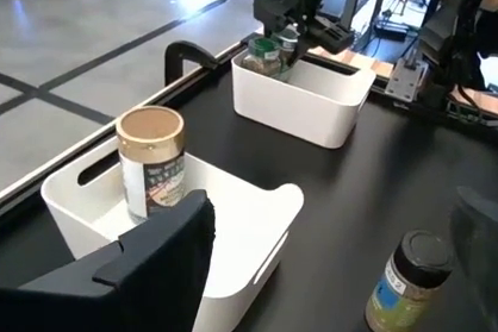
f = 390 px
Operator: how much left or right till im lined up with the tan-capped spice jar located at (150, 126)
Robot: For the tan-capped spice jar located at (150, 126): 14.8 cm to the left.
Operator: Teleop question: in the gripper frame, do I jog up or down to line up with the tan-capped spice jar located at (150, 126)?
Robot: For pointing at the tan-capped spice jar located at (150, 126), the required vertical shift in the tool frame is down.
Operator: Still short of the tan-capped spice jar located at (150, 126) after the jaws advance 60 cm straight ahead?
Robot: No.
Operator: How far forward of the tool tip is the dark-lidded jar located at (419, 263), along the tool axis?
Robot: The dark-lidded jar located at (419, 263) is 14.5 cm ahead.
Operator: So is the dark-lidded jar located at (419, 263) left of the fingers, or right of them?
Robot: I'm going with right.
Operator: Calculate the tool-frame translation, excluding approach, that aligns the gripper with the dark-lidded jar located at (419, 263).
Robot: To center the dark-lidded jar located at (419, 263) on the tool axis, the gripper moves 8.3 cm to the right and 12.9 cm down.
